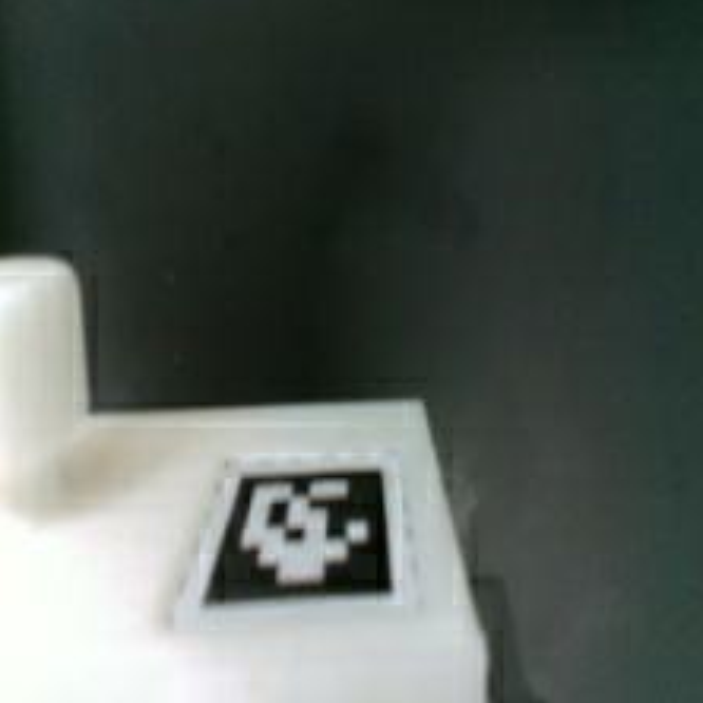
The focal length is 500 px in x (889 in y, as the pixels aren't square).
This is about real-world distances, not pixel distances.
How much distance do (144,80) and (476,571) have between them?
0.116 metres

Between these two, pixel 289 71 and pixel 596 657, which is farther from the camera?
pixel 596 657

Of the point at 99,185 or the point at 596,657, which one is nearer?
the point at 99,185

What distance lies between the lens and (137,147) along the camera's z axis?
0.412ft

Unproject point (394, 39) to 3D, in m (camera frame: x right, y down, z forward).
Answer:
(0.010, -0.042, 0.119)

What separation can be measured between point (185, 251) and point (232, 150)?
0.020 meters

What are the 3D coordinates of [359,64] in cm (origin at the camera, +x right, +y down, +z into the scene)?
(0.2, -3.9, 12.0)

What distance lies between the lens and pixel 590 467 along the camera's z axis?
138mm

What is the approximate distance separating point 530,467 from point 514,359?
0.019m

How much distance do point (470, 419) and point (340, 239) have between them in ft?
0.148

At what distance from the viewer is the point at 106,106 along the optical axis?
124mm

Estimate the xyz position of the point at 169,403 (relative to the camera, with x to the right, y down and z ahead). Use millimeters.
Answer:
(-50, 8, 139)

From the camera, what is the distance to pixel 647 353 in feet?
0.432

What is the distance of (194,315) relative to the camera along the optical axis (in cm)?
13.3

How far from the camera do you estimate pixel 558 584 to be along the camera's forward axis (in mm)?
145

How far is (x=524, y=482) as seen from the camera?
14.0cm

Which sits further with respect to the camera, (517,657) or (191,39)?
(517,657)

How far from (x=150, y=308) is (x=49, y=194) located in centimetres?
2.9

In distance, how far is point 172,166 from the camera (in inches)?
4.97

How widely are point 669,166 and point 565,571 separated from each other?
6.7 cm

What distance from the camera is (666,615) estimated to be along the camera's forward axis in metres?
0.146
